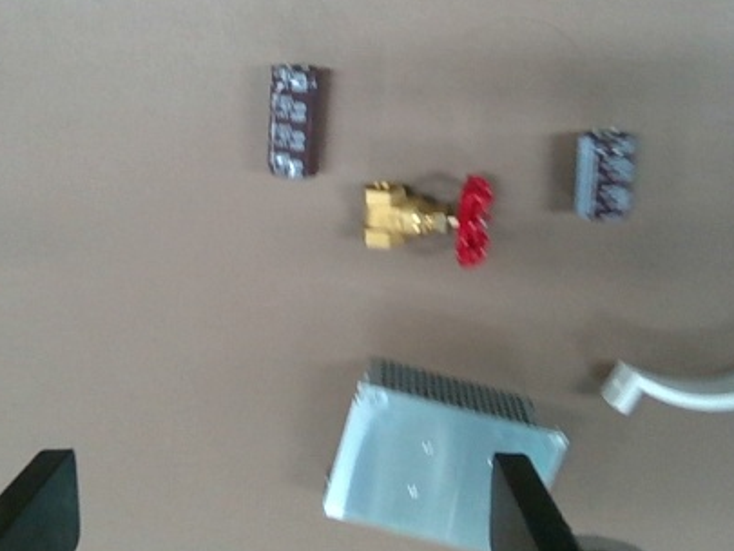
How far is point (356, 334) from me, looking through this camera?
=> ~0.455 m.
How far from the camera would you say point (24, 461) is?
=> ~0.495 m.
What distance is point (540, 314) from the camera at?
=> ~0.448 m.
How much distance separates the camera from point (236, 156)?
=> ~0.416 m.
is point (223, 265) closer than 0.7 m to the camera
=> Yes.
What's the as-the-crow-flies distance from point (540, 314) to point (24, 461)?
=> ~0.372 m.
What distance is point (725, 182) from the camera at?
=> ~0.416 m.
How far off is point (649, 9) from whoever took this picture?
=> ~0.384 m.
